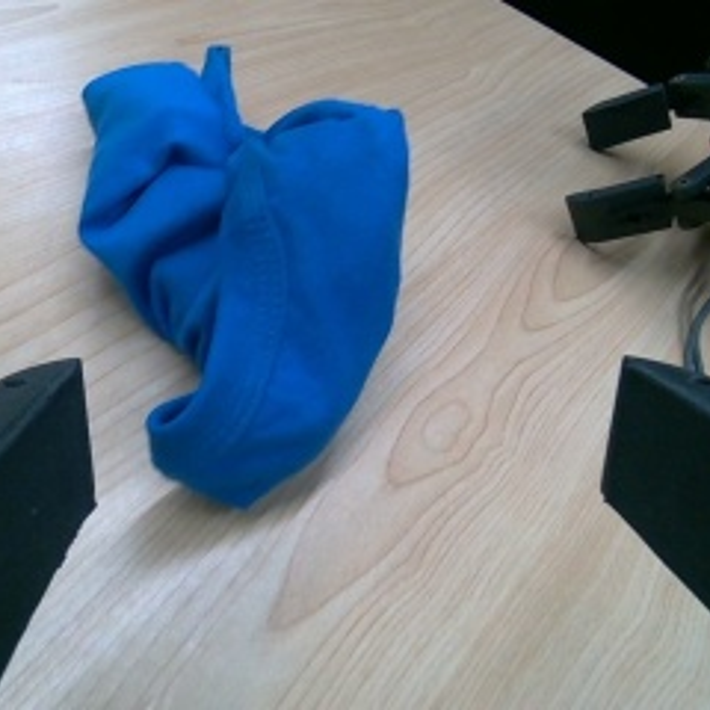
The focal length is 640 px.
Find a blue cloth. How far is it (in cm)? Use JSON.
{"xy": [244, 217], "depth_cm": 15.9}
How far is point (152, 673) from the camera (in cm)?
14.7
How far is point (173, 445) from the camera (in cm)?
14.5
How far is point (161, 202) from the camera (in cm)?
18.8
